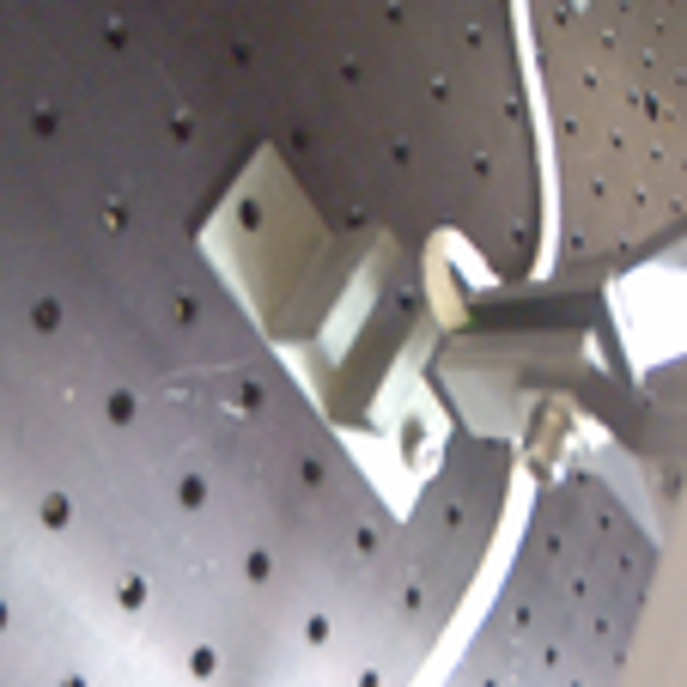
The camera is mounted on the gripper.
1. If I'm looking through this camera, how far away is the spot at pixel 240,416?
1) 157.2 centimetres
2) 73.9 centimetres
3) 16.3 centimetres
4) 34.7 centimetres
3)
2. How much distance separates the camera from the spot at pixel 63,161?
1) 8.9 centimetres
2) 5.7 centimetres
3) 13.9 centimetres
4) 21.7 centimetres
3)
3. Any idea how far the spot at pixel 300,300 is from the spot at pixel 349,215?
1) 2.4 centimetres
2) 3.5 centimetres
2)
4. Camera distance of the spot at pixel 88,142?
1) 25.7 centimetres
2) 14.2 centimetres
2)
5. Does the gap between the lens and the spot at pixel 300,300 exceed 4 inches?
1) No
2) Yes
2)
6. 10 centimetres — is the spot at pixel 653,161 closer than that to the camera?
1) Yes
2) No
2)
